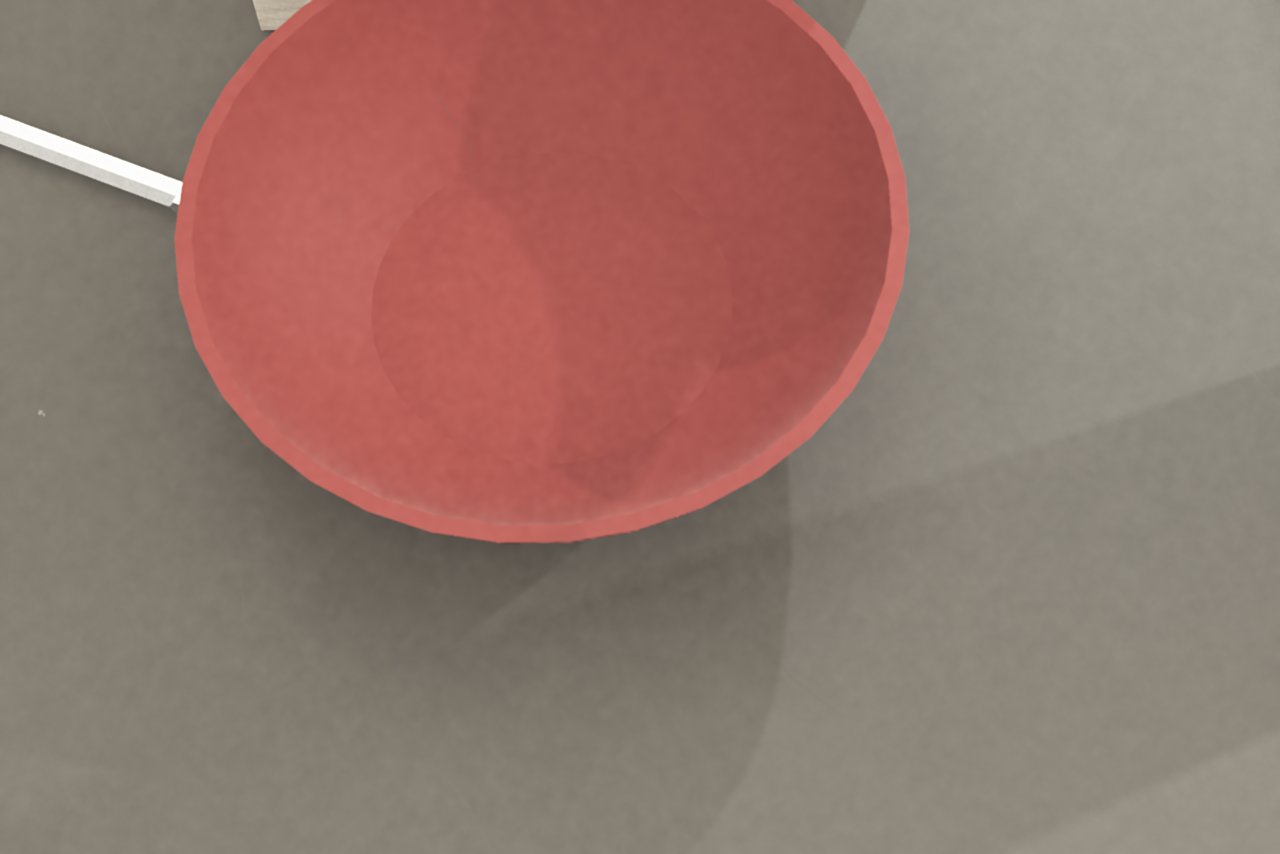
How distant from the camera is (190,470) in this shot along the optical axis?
1.252 feet

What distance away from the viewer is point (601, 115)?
0.407m

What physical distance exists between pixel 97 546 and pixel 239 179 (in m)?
0.072

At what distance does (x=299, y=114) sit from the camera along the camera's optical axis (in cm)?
38.9

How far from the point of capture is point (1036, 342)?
391 millimetres

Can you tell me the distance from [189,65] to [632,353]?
0.380ft

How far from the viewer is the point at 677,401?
0.382 meters

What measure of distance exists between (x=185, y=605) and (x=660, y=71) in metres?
0.136

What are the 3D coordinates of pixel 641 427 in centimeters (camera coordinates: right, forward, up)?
(0.0, 38.0, 0.0)

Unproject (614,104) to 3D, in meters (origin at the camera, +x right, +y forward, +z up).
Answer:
(-0.005, 0.406, 0.063)

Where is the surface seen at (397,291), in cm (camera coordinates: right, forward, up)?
(-4.6, 39.4, 2.6)

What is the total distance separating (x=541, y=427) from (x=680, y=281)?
0.133 ft

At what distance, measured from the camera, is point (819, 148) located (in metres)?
0.385

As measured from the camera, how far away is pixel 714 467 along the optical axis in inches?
14.10

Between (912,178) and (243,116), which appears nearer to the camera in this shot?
(243,116)

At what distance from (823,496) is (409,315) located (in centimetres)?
8.5

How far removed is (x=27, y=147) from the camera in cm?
41.1

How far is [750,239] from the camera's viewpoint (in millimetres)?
394

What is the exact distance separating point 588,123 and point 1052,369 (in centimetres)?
10.2

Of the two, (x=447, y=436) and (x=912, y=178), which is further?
(x=912, y=178)
